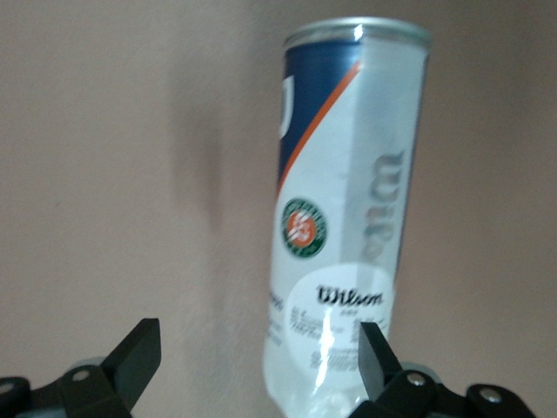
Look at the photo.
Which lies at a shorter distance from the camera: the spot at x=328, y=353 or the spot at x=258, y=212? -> the spot at x=328, y=353
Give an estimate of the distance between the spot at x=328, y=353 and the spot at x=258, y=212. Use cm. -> around 10.1cm
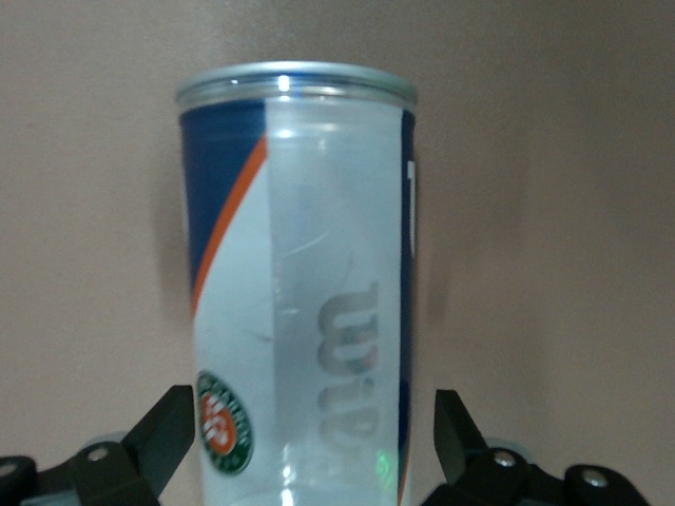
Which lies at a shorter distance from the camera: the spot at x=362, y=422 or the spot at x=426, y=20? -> the spot at x=362, y=422
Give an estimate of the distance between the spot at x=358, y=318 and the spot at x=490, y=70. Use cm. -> around 12.4cm
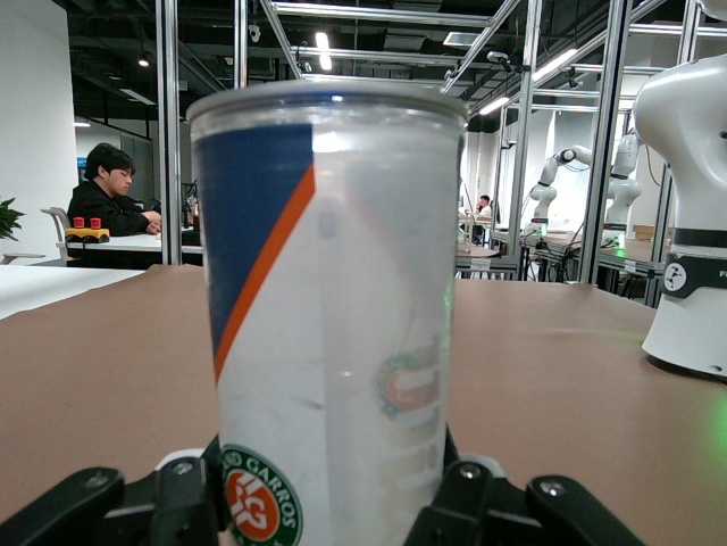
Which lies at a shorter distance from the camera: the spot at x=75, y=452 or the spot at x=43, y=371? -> the spot at x=75, y=452
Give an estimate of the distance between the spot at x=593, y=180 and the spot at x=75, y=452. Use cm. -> around 123.2cm
